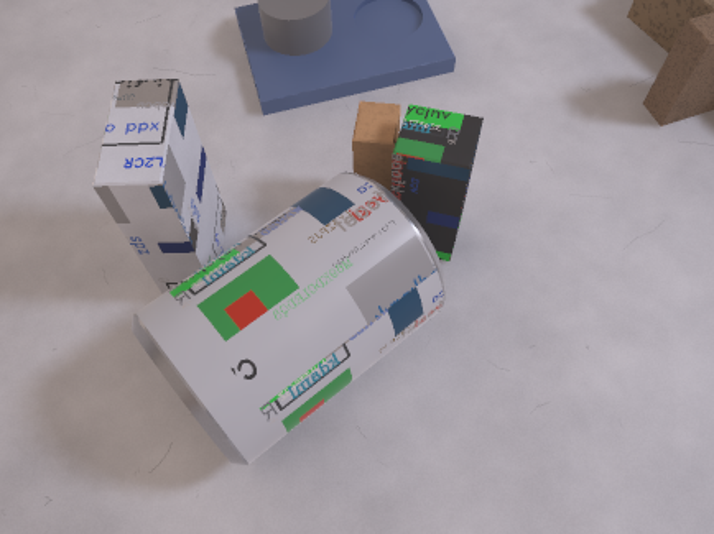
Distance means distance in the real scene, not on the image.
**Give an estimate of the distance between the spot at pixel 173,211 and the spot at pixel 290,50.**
17.0 cm.

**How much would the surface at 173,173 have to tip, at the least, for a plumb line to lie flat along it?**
0 deg.

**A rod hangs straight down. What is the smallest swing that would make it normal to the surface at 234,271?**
20 deg.

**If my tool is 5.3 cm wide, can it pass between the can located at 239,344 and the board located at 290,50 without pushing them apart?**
Yes.

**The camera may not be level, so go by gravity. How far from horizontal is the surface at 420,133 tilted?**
0 deg.

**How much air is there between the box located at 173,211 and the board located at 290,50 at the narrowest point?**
6.9 cm.

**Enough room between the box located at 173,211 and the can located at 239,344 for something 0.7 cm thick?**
Yes.

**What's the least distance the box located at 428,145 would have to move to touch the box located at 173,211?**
8.4 cm.

